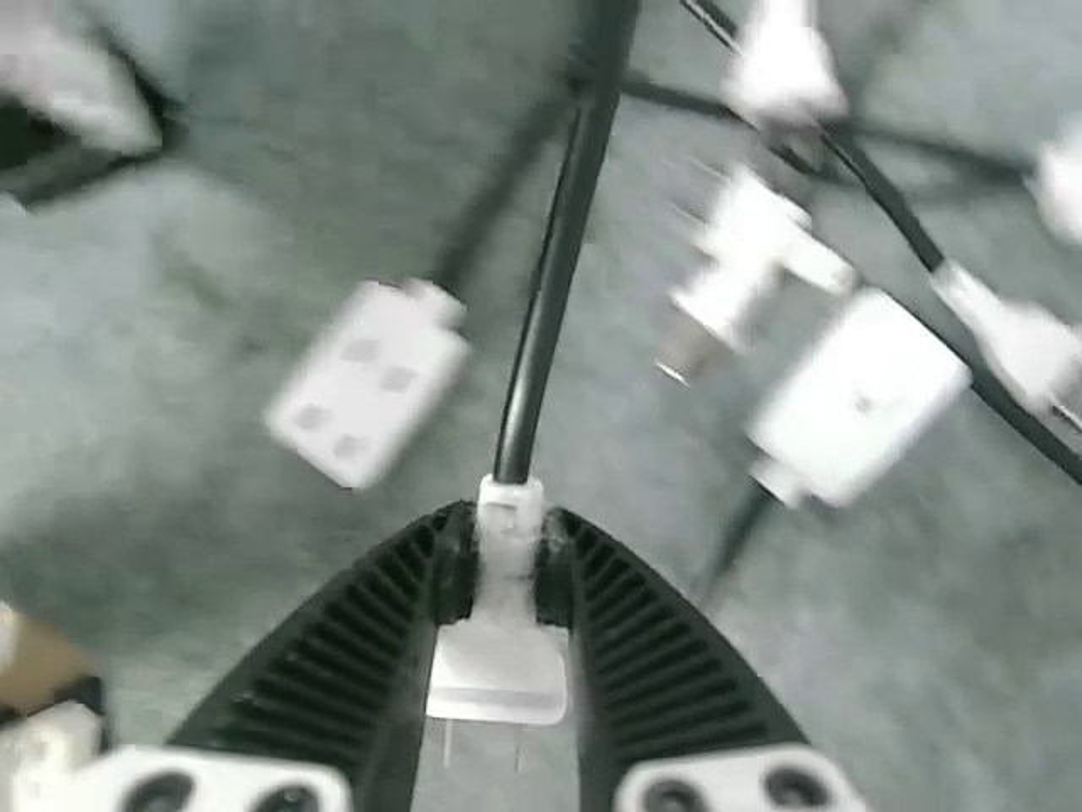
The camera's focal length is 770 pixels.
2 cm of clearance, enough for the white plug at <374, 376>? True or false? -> False.
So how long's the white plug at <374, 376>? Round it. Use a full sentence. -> At its longest, the white plug at <374, 376> measures roughly 6 cm.
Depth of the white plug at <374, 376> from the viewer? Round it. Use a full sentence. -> The camera depth at the white plug at <374, 376> is 22 cm.
